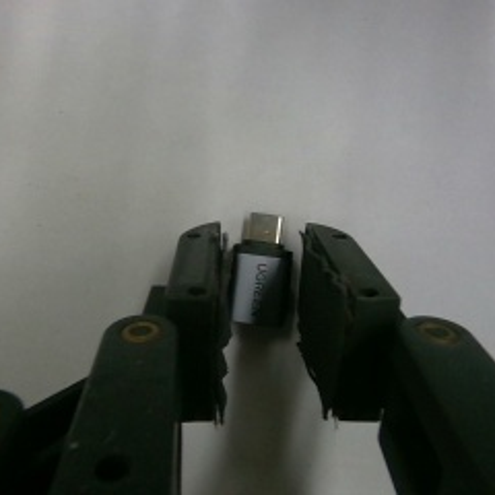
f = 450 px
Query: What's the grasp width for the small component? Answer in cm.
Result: 1.2 centimeters
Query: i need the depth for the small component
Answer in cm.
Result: 9.3 centimeters
